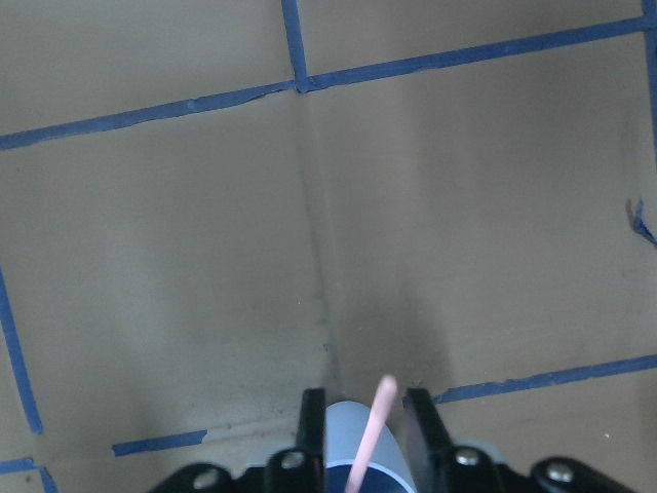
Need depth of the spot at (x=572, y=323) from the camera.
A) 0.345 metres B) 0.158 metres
A) 0.345 metres
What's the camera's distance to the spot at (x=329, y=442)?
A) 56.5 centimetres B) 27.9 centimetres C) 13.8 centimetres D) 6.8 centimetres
B) 27.9 centimetres
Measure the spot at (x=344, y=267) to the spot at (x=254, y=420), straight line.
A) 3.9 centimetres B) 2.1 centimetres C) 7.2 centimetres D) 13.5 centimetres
D) 13.5 centimetres
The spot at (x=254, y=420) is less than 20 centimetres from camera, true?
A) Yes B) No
B) No
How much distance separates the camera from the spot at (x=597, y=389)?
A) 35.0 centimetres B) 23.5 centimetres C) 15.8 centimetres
A) 35.0 centimetres
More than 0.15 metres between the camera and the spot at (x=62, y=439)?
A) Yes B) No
A) Yes
